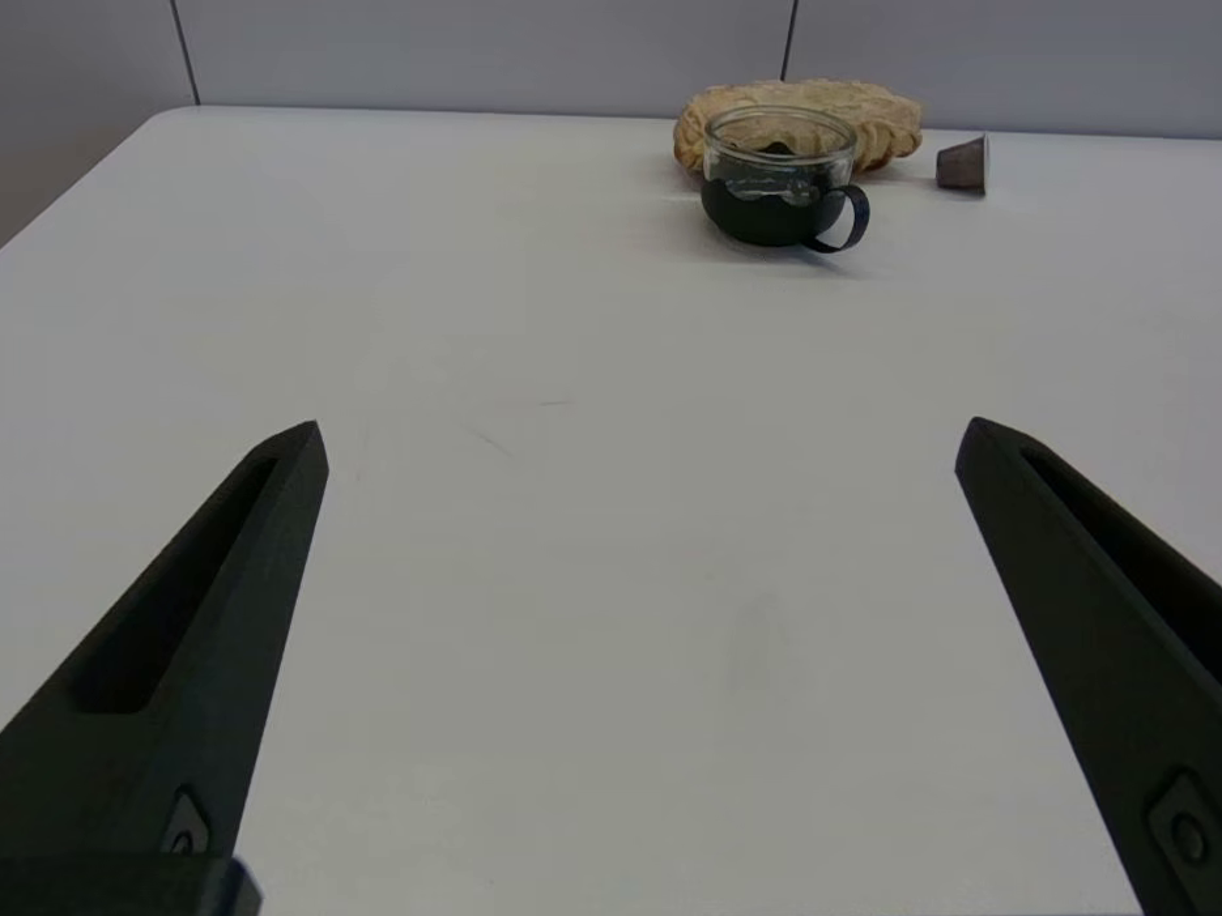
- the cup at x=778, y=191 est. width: 7.0 cm.
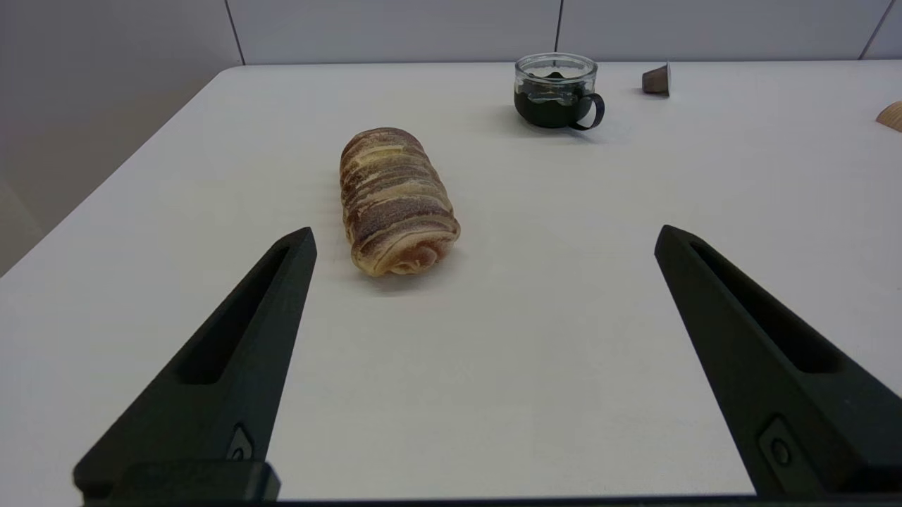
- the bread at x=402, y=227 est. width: 6.6 cm.
